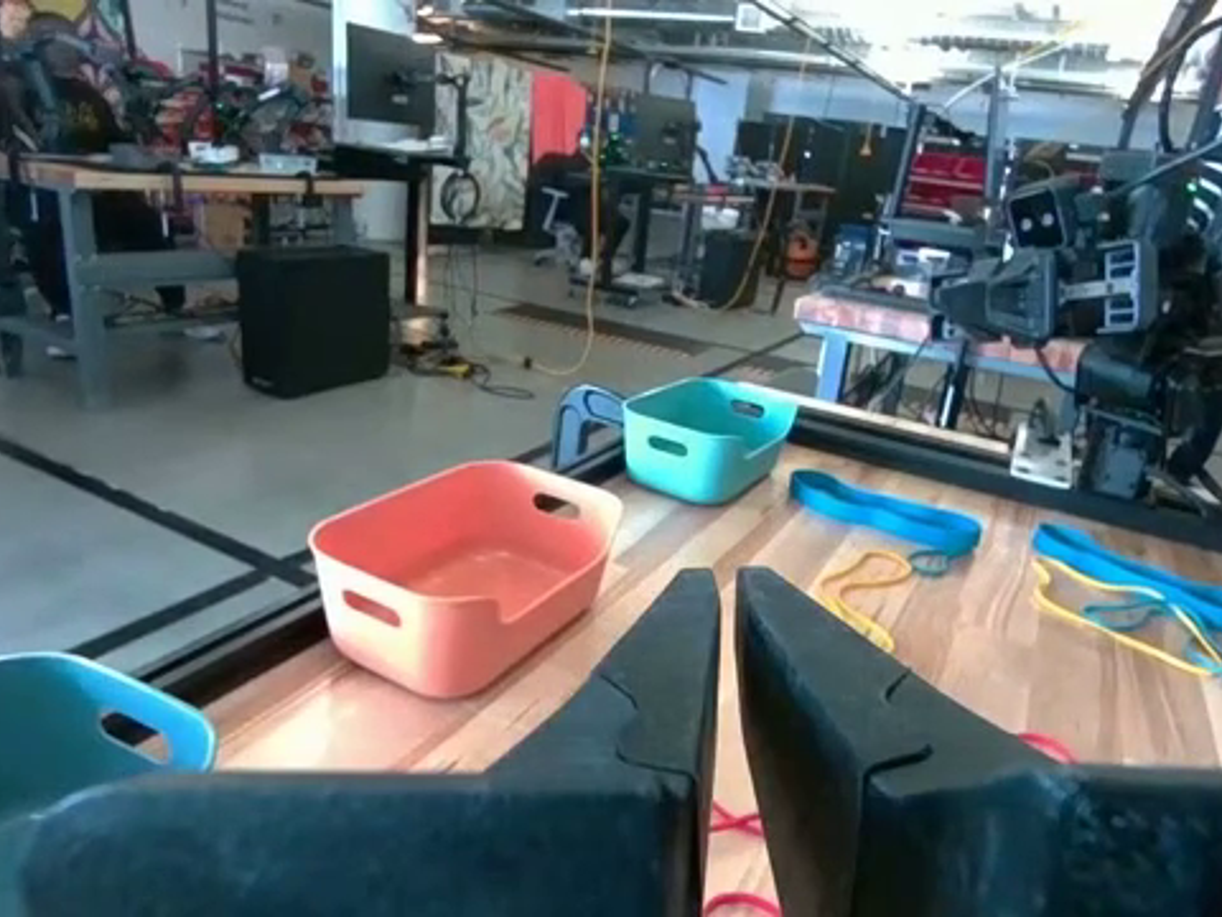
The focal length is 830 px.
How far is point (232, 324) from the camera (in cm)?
386.3
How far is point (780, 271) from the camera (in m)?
5.380
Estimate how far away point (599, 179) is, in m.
5.139
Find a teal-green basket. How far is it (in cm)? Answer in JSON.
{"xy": [678, 457], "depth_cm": 60.9}
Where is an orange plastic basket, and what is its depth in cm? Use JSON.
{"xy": [462, 564], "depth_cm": 47.8}
